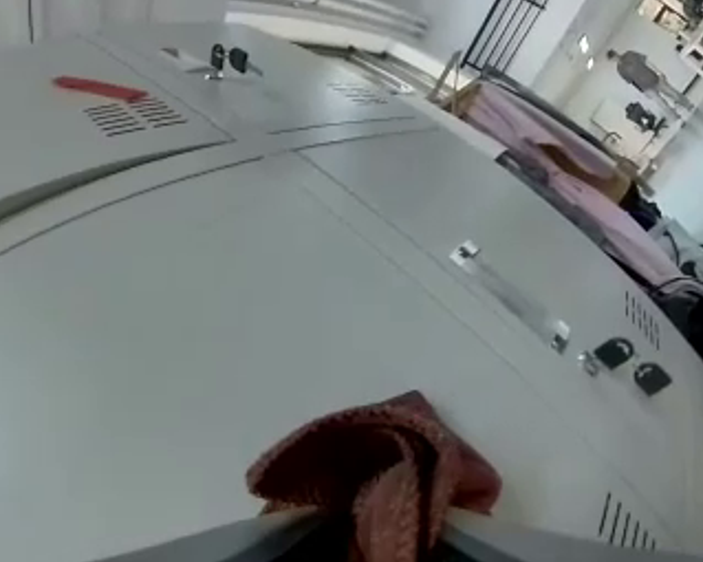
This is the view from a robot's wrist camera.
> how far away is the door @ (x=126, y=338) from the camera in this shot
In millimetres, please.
121
